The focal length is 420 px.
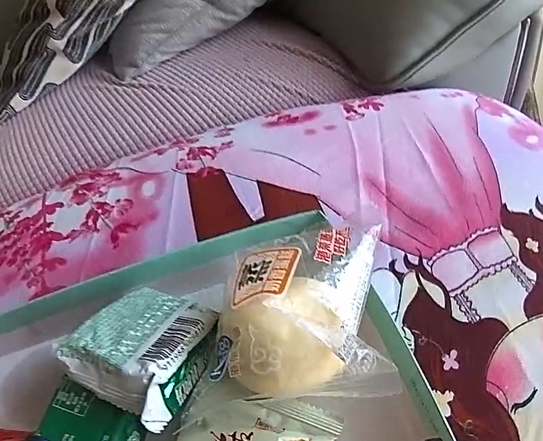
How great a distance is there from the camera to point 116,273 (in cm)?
21.1

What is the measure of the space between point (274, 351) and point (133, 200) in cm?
18.5

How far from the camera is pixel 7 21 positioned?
669 millimetres

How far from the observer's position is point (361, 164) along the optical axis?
298 millimetres

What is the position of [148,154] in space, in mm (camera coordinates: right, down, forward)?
(-99, -56, 335)

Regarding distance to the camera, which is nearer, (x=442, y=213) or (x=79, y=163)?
(x=442, y=213)

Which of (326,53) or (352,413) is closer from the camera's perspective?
(352,413)

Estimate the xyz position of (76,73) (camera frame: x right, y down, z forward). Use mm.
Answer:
(-229, -193, 461)

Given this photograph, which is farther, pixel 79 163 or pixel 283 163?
pixel 79 163

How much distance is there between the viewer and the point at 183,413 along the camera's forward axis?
16.2 cm

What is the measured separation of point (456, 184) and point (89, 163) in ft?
0.976

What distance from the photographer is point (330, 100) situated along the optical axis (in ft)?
1.347

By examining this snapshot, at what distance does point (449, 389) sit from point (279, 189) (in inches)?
6.54

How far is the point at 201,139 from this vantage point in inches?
13.49

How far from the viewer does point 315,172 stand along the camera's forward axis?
294 millimetres

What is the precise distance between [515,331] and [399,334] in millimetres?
78

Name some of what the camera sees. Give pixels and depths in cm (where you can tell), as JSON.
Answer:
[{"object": "shallow teal-rimmed tray", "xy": [113, 292]}, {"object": "pale bun", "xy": [292, 333], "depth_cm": 14.9}, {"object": "green-white packet", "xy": [141, 354], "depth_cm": 15.3}]

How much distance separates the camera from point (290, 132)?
0.332m
